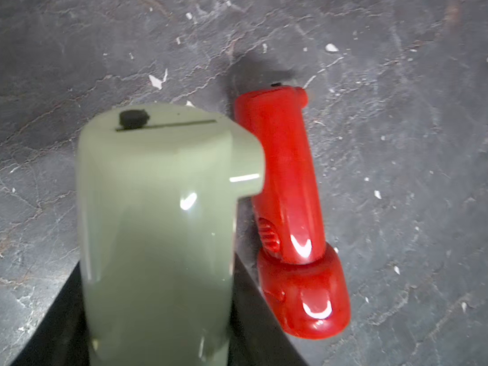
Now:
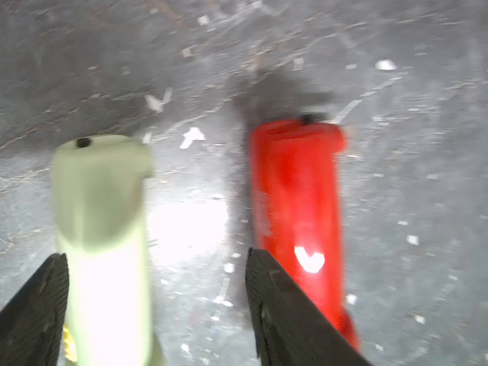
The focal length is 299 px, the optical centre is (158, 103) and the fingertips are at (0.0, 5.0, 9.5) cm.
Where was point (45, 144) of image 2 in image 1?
[68, 118]
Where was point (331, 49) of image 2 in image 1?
[288, 36]
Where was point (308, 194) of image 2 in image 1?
[284, 143]
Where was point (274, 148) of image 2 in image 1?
[254, 103]
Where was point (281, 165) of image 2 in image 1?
[259, 120]
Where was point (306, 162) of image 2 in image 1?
[279, 116]
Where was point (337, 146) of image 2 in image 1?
[301, 102]
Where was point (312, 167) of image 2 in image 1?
[284, 119]
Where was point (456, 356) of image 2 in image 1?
[434, 305]
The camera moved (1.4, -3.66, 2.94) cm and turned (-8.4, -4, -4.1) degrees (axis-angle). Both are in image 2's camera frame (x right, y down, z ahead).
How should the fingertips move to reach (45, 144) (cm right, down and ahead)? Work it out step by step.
Same point in image 1: (68, 118)
Lens distortion: small
With the camera's turn undone = (68, 118) rotated by (8.4, 4, 4.1) degrees = (91, 69)
Disparity in y = 69 − 144 = -75 px
Pixels from centre = 69 − 103 = -34 px
Depth = (focal length × move down − pixels from centre × move ahead) ÷ disparity = (299 × (-3.66) − (-34) × 2.94) ÷ (-75) = (-1094.34 − (-99.96)) ÷ (-75) = -994.38 ÷ (-75) = 13.3 cm
Right of the camera = (x − centre x) × depth ÷ focal length = (45 − 158) × 13.3 ÷ 299 = -5.0 cm
Down from the camera = (y − centre y) × depth ÷ focal length = (144 − 103) × 13.3 ÷ 299 = 1.8 cm
From the fingertips = (right, down, depth) − fingertips = (-5.0, 1.8, 13.3) − (0.0, 5.0, 9.5) = (-5.0, -3.2, 3.8) cm
Is that point where the fingertips would close? no
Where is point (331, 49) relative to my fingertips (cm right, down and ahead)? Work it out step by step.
Same point in image 1: (288, 36)
Lens distortion: small
With the camera's turn undone = (288, 36) rotated by (8.4, 4, 4.1) degrees = (327, -4)
Disparity in y = -4 − 49 = -53 px
Pixels from centre = -4 − 103 = -107 px
Depth = (focal length × move down − pixels from centre × move ahead) ÷ disparity = (299 × (-3.66) − (-107) × 2.94) ÷ (-53) = (-1094.34 − (-314.58)) ÷ (-53) = -779.76 ÷ (-53) = 14.7 cm
Right of the camera = (x − centre x) × depth ÷ focal length = (331 − 158) × 14.7 ÷ 299 = 8.5 cm
Down from the camera = (y − centre y) × depth ÷ focal length = (49 − 103) × 14.7 ÷ 299 = -2.7 cm
From the fingertips = (right, down, depth) − fingertips = (8.5, -2.7, 14.7) − (0.0, 5.0, 9.5) = (8.5, -7.7, 5.2) cm
Is that point where the fingertips would close? no
